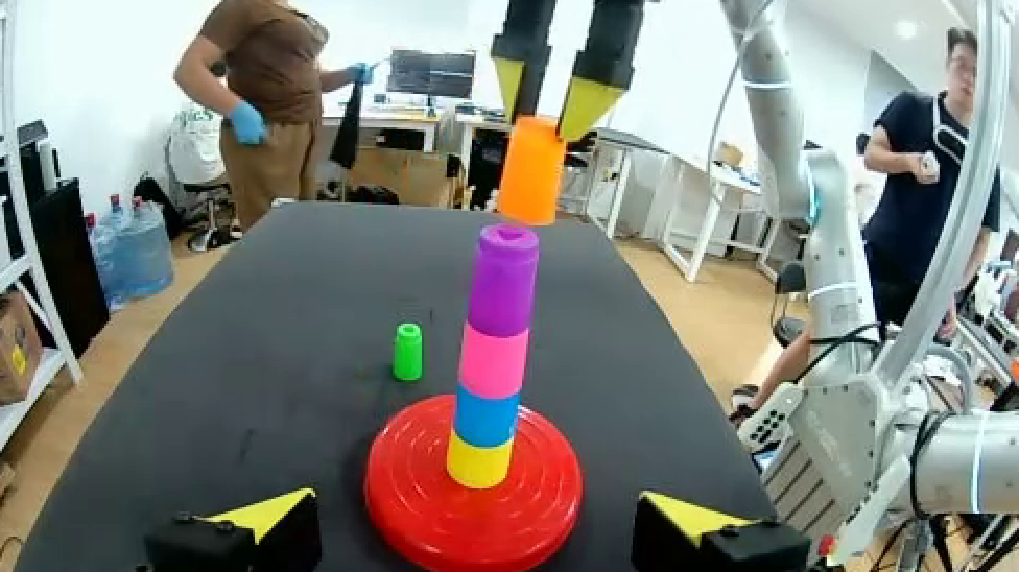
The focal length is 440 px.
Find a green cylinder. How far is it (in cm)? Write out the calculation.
Location: (408, 351)
Edges: (408, 322), (408, 380)
Size in the image = 380 - 322 = 58 px
True size: about 5.8 cm
Distance = focal length * true size / size in the image = 440 * 5.8 / 58 = 44.0 cm
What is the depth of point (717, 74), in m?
2.417
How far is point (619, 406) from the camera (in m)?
0.444
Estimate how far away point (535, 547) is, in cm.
27.7
